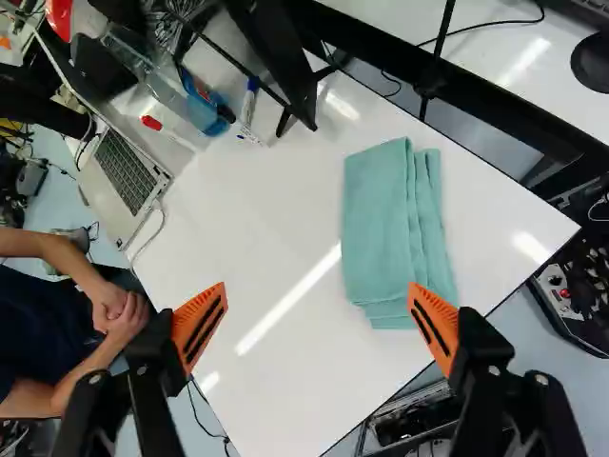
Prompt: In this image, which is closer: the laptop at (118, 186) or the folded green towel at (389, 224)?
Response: The folded green towel.

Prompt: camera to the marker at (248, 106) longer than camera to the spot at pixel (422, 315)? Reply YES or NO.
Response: YES.

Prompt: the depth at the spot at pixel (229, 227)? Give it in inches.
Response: ~17.5in.

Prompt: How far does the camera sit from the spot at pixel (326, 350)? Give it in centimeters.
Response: ~35.1cm.

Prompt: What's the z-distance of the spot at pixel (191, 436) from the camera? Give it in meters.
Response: ~1.374m.

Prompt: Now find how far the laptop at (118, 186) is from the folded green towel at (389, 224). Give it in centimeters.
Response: ~65.0cm.

